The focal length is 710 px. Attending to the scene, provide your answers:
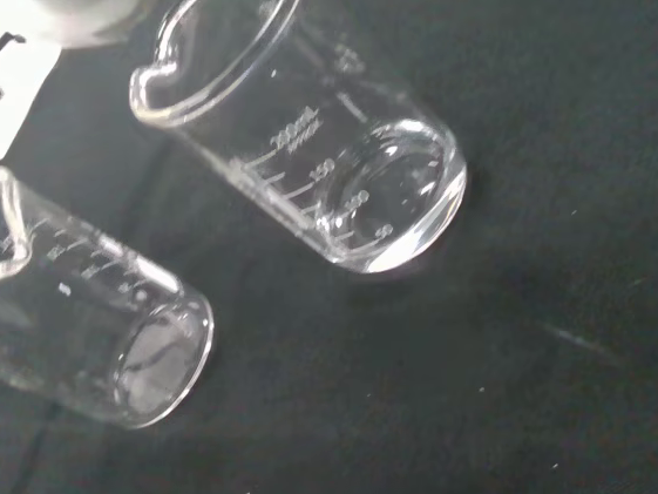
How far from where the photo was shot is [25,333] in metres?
0.244

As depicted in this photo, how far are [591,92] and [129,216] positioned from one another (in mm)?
254

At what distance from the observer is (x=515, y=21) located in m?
0.279

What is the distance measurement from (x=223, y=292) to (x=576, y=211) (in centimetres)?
15.2

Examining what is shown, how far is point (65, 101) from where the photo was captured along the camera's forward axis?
0.557 meters

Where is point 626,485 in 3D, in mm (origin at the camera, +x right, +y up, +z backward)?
(69, -55, -168)

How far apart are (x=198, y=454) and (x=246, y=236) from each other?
9.7 centimetres

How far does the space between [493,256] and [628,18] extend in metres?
0.097

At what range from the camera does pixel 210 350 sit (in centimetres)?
28.9

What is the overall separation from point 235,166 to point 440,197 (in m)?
0.070

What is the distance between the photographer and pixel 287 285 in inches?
11.09

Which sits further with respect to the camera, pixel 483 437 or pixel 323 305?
pixel 323 305

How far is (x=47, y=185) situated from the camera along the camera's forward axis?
48.9 cm

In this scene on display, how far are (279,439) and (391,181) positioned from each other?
0.094 m

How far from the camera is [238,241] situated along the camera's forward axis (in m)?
0.318

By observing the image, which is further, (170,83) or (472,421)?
(170,83)

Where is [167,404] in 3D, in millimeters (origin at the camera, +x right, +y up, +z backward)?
(-63, -62, -284)

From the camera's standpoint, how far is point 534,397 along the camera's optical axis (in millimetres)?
193

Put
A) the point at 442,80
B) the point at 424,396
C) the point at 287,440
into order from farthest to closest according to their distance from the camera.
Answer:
the point at 442,80, the point at 287,440, the point at 424,396

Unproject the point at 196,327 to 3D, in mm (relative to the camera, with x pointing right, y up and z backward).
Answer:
(-54, -33, -291)

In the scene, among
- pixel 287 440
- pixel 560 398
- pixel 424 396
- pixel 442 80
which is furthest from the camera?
pixel 442 80

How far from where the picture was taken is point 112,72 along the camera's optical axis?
526 millimetres
